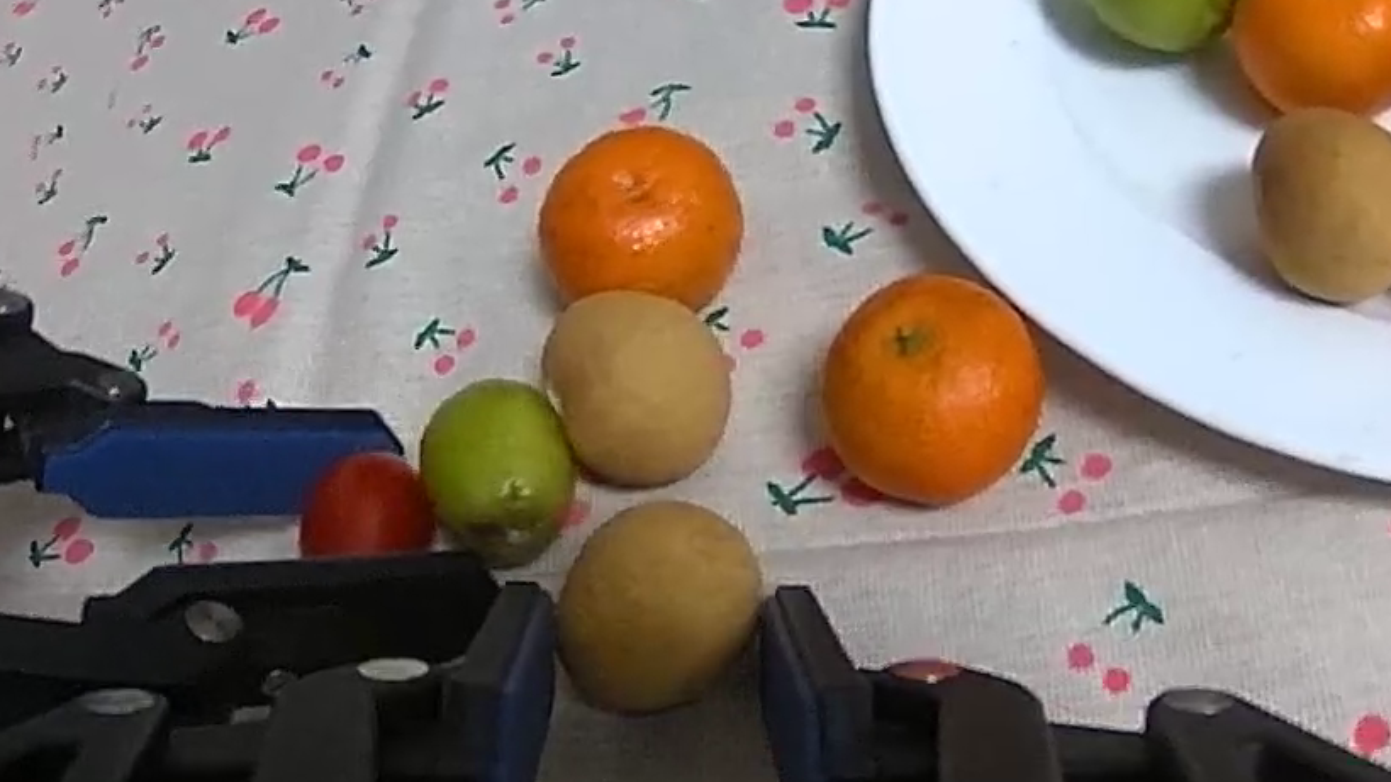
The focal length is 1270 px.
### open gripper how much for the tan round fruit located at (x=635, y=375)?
2.5 centimetres

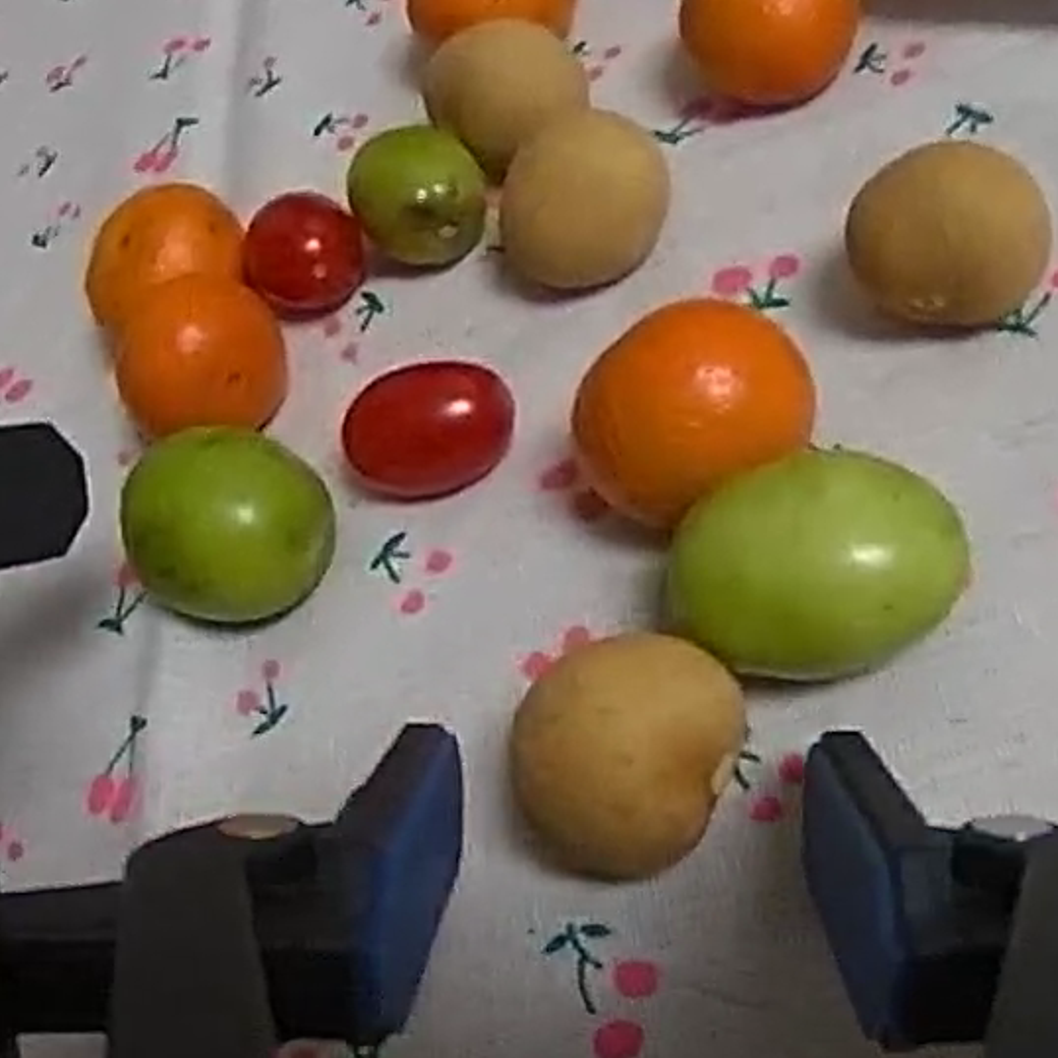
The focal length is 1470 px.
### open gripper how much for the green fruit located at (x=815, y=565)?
3.6 centimetres

